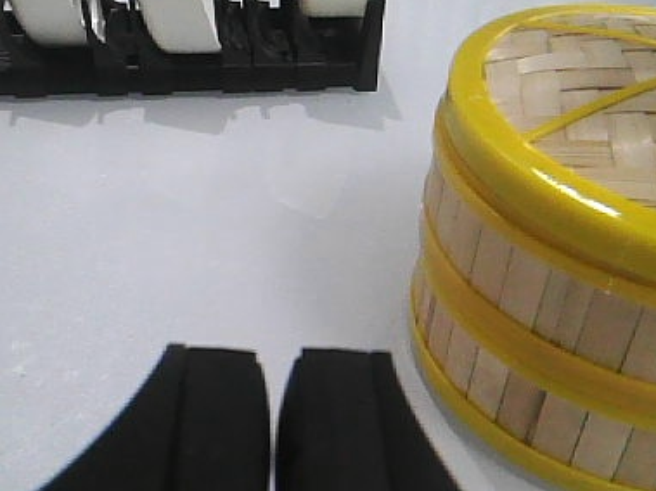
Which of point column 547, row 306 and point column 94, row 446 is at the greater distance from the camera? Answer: Point column 547, row 306.
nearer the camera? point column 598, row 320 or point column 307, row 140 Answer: Point column 598, row 320.
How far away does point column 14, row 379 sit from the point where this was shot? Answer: Approx. 420 millimetres.
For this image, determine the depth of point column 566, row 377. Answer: Approx. 358 millimetres.
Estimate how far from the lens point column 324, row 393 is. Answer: Approx. 103 millimetres.
